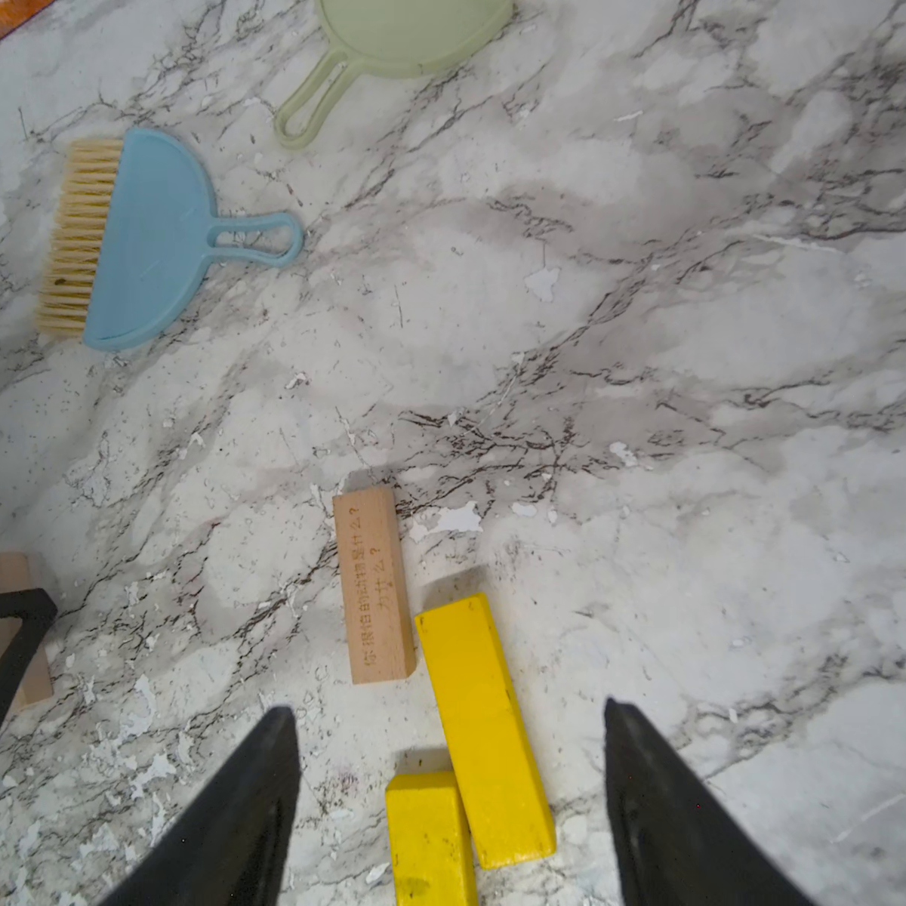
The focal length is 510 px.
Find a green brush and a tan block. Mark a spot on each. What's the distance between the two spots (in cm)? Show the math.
Green brush: at (399, 38), depth ≈ 26.2 cm
Tan block: at (375, 583), depth ≈ 21.8 cm
Difference across the image ≈ 25.2 cm
Depth difference = 26.2 - 21.8 = 4.4 cm
Total distance = √(difference across the image² + depth difference²) = √(25.2² + 4.4²) = 25.6 cm
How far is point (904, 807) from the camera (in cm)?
17.7
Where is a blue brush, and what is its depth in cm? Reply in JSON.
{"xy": [139, 234], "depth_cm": 28.1}
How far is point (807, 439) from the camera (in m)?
0.200
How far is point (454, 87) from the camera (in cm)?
25.7
